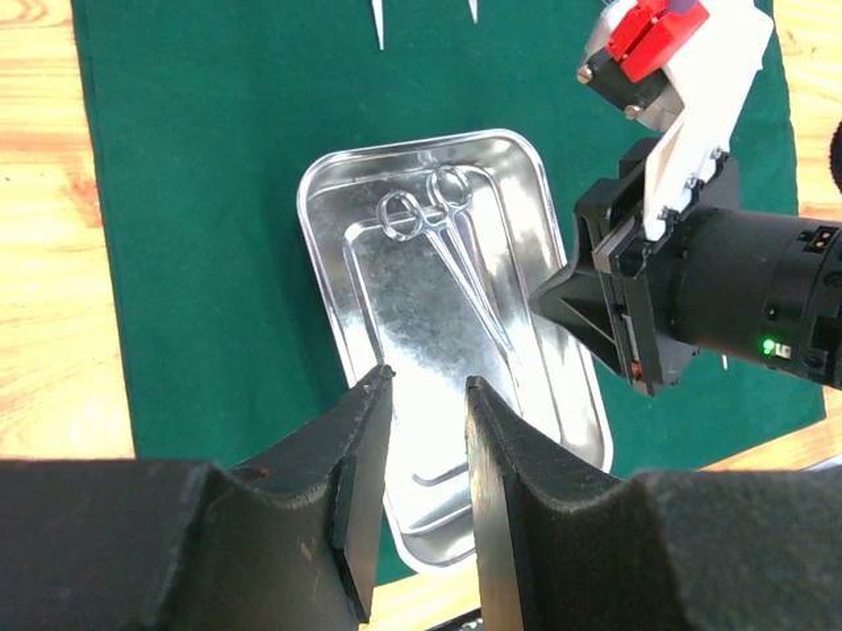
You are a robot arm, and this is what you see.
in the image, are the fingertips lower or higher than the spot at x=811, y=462 higher
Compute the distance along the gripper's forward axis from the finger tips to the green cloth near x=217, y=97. 19.5 centimeters
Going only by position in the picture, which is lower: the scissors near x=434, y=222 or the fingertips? the fingertips
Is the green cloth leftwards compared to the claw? yes
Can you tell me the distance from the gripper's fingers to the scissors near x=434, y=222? 20.8 centimeters
